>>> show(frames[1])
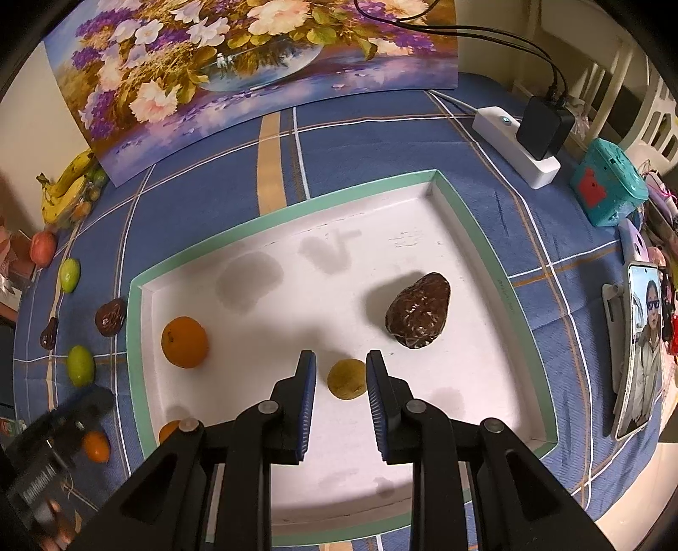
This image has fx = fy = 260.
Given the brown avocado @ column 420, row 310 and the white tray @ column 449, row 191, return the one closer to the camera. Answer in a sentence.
Between the white tray @ column 449, row 191 and the brown avocado @ column 420, row 310, the nearer to the camera turns out to be the brown avocado.
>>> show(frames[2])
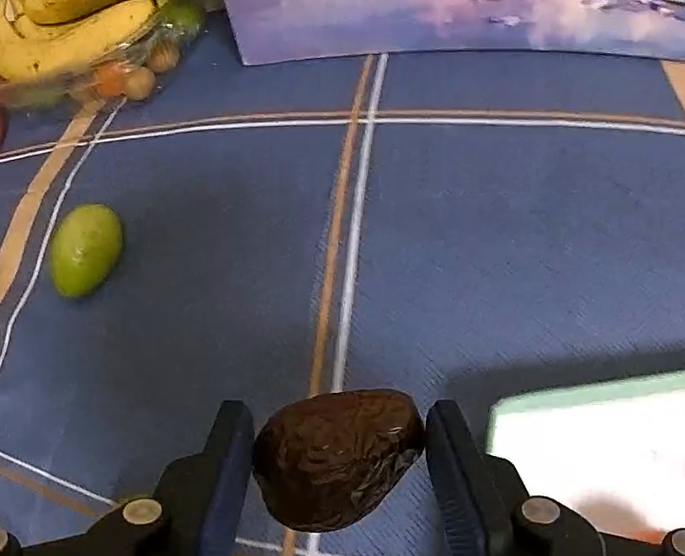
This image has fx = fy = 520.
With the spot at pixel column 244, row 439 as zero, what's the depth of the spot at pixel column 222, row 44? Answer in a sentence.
Relative to the spot at pixel column 244, row 439, the spot at pixel column 222, row 44 is further back by 25.5 centimeters.
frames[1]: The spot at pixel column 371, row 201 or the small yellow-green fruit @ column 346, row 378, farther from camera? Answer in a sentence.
Given the spot at pixel column 371, row 201 and the small yellow-green fruit @ column 346, row 378, the farther one from the lens is the spot at pixel column 371, row 201.
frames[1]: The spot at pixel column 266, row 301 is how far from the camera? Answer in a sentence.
The spot at pixel column 266, row 301 appears at a camera distance of 19.0 centimeters.
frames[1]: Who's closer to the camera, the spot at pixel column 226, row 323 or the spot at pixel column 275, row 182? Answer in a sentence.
In the depth comparison of the spot at pixel column 226, row 323 and the spot at pixel column 275, row 182, the closer one is the spot at pixel column 226, row 323.
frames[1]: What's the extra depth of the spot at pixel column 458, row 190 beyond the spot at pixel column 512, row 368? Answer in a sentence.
Measured from the camera, the spot at pixel column 458, row 190 sits behind the spot at pixel column 512, row 368 by 5.5 centimeters.
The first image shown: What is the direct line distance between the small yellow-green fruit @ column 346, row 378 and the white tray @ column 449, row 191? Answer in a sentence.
The white tray @ column 449, row 191 lies at a distance from the small yellow-green fruit @ column 346, row 378 of about 15.5 centimeters.
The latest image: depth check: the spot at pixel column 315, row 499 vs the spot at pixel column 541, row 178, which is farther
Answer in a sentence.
As for the spot at pixel column 315, row 499 and the spot at pixel column 541, row 178, the farther away is the spot at pixel column 541, row 178.
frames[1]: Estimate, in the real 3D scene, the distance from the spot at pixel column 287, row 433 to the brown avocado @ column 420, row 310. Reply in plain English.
Straight-line distance, the spot at pixel column 287, row 433 to the brown avocado @ column 420, row 310: 10.2 centimeters.
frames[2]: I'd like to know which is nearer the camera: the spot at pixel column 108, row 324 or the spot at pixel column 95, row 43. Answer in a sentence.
Of the spot at pixel column 108, row 324 and the spot at pixel column 95, row 43, the lower depth value goes to the spot at pixel column 108, row 324.
